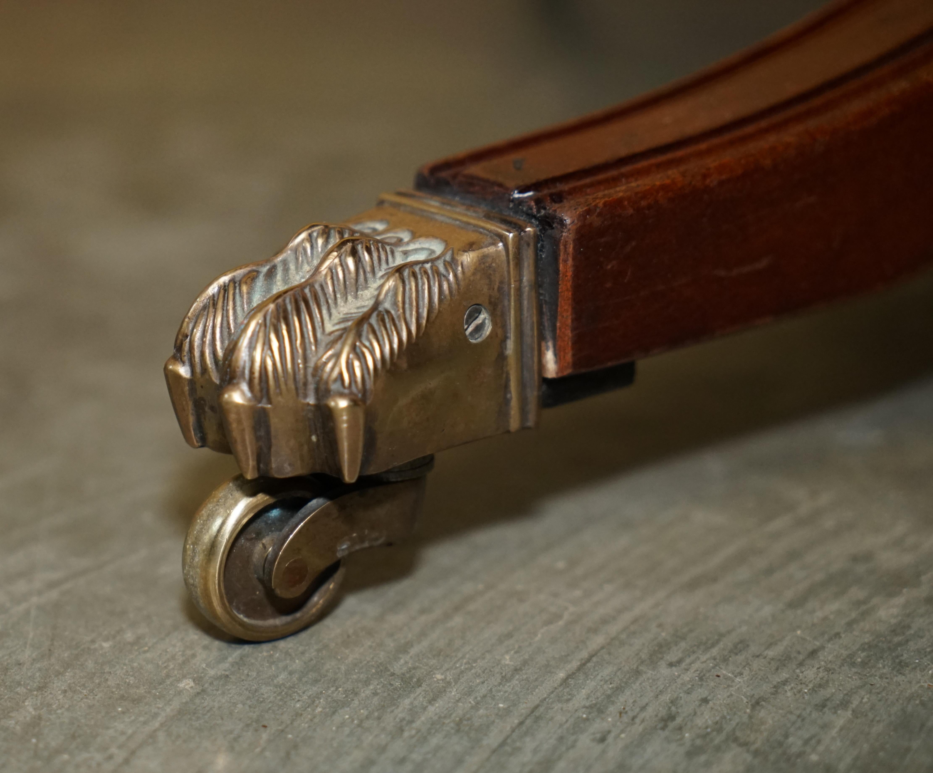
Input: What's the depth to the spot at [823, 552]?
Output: Approx. 31.7 cm.
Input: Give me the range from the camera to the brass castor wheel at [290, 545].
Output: Approx. 27.5 cm.
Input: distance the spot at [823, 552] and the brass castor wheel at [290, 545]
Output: Approx. 10.4 cm.
